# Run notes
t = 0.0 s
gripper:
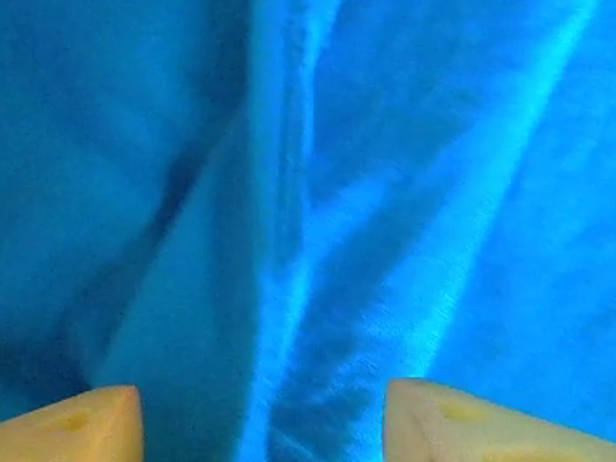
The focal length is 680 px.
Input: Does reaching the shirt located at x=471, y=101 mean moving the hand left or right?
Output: right
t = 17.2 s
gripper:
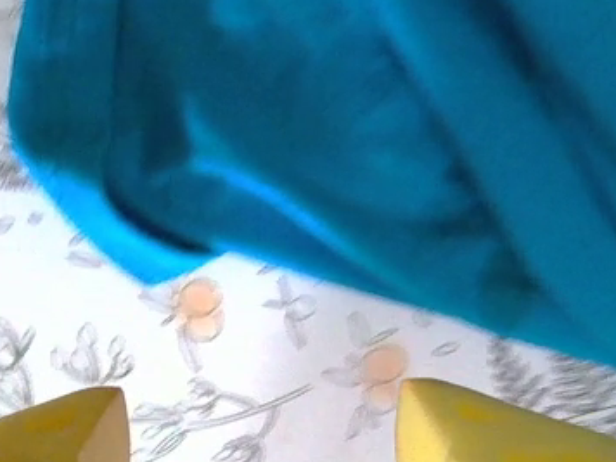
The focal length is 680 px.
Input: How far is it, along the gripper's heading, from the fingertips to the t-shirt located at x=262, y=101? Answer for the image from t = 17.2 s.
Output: 10.2 cm
